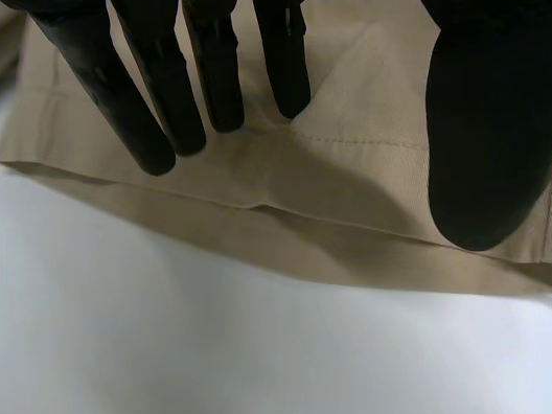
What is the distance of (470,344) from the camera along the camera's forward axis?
14.5cm

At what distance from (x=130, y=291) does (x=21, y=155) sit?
0.091m

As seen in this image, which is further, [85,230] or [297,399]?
[85,230]

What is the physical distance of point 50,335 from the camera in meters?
0.168

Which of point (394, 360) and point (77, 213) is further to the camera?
point (77, 213)

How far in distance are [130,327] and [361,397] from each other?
9.2 centimetres

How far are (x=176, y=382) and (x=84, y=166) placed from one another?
10.7 cm

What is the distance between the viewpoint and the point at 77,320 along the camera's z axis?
0.168 meters

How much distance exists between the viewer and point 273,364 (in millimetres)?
144

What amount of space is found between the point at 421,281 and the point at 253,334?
0.066 metres

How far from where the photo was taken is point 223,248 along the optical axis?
6.61 inches

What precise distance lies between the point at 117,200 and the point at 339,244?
0.332ft

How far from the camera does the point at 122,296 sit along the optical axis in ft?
0.552

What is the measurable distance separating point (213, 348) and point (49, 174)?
0.119 meters

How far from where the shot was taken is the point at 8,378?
0.540ft

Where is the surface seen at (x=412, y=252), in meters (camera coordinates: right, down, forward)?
(0.054, 0.018, 0.160)

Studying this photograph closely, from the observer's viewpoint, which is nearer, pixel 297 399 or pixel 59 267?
pixel 297 399

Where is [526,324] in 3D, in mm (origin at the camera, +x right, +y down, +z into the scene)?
(92, 43, 147)

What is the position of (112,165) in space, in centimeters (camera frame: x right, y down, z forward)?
(-7.5, -1.9, 19.0)

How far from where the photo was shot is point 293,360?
144 mm

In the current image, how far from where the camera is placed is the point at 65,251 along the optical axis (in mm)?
182
